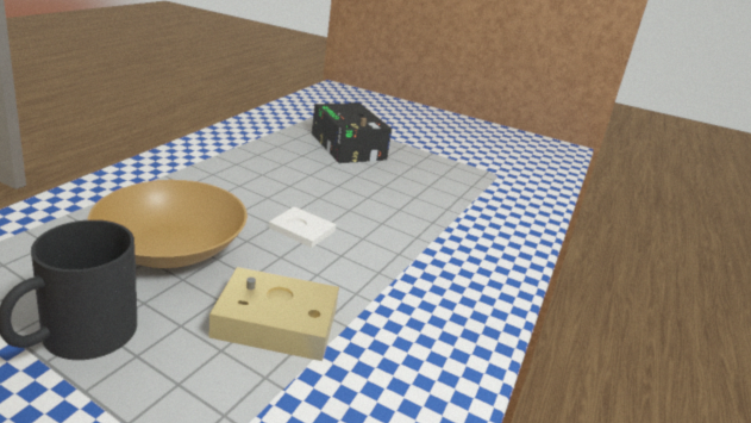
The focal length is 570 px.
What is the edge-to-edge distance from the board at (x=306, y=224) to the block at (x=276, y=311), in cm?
10

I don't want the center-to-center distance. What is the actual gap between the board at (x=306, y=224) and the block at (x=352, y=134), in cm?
18

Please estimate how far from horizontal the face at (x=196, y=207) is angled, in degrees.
43

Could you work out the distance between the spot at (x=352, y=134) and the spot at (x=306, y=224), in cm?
23

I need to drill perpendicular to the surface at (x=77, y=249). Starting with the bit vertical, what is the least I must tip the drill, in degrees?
90

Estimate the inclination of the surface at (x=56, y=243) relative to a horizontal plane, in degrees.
90

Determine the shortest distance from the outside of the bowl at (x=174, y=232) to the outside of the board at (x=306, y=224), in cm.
5

